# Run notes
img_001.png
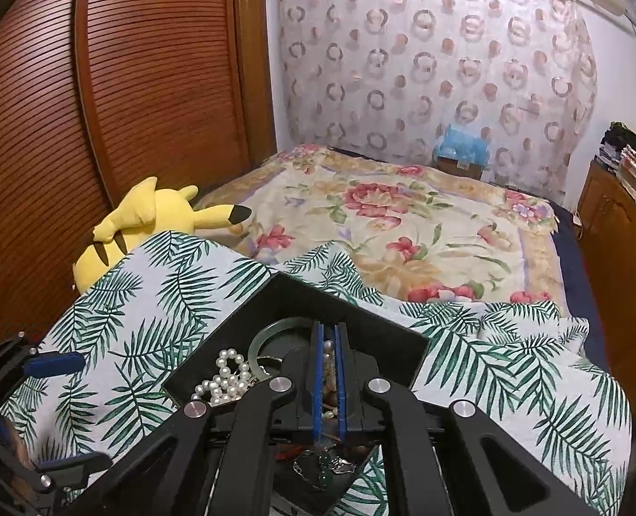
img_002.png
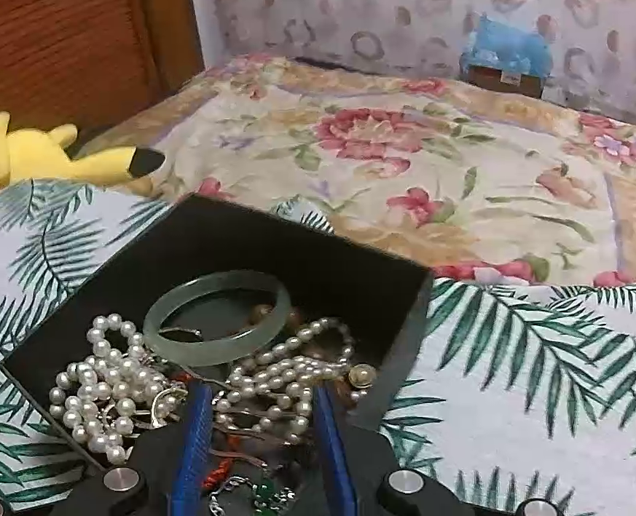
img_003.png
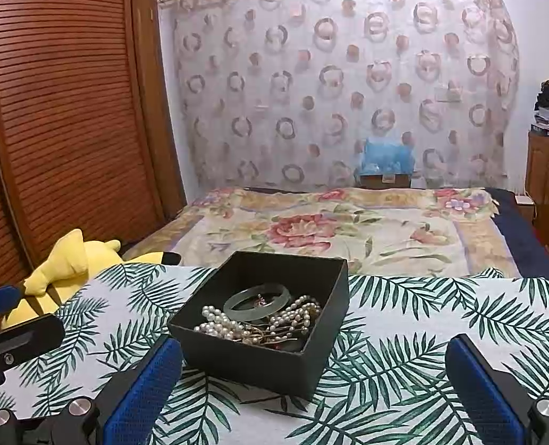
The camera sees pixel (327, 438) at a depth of 19.6 cm.
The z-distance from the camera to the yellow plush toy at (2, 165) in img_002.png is 55.3 cm.
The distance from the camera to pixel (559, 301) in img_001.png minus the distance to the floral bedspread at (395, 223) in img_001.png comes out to -32.9 cm.
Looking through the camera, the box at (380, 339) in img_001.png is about 18.0 cm away.
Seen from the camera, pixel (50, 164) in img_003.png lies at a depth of 90.0 cm.
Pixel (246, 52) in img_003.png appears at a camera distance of 199.4 cm.
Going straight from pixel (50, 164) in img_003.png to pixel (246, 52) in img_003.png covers 154.2 cm.
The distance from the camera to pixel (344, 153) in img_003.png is 209.0 cm.
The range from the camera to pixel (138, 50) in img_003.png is 124.9 cm.
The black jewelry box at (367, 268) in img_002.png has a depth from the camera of 18.4 cm.
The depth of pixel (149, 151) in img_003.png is 140.7 cm.
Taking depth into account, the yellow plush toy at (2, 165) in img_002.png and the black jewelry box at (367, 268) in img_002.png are 63.7 cm apart.
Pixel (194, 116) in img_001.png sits 92.5 cm from the camera.
